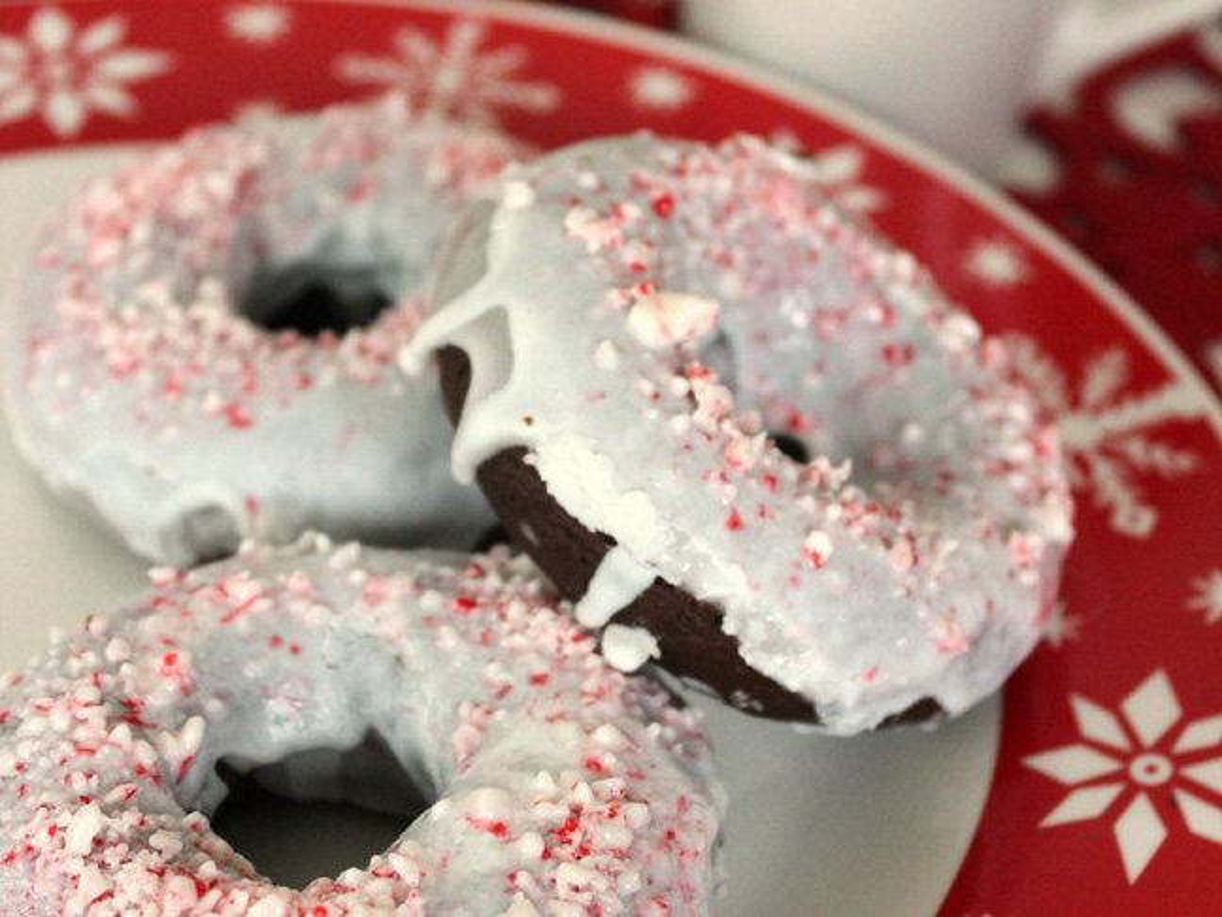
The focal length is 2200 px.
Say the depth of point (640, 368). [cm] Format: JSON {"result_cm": 22.1}
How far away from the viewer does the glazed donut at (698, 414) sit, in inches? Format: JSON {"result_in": 8.7}
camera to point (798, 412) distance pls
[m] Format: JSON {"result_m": 0.255}
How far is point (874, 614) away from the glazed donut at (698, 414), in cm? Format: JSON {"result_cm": 2.7}
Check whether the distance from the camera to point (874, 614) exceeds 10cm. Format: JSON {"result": true}
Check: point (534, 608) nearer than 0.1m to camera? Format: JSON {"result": false}
